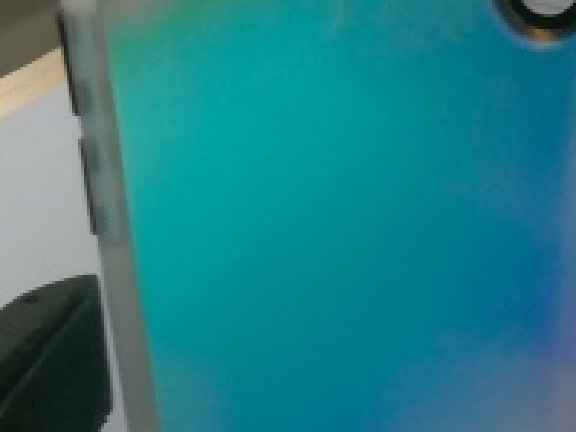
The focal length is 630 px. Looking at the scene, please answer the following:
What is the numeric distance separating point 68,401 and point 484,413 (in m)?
0.054

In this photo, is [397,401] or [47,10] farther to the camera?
[47,10]

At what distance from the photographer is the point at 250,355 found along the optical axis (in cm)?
7.6

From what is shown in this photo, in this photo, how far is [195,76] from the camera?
67 millimetres

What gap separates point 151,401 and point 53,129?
284 mm

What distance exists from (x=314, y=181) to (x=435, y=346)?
26 millimetres

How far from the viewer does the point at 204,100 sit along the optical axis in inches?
2.68

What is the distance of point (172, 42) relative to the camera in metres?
0.066

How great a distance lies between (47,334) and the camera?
0.246ft

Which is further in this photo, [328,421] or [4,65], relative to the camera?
[4,65]

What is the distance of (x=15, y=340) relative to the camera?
2.84 inches

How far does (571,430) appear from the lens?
0.277 feet

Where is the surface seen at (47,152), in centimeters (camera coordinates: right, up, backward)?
(-11.8, 3.1, -31.6)

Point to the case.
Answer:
(360,282)

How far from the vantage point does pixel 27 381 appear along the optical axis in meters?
0.068

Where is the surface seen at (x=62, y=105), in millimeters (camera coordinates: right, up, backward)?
(-121, 59, -348)
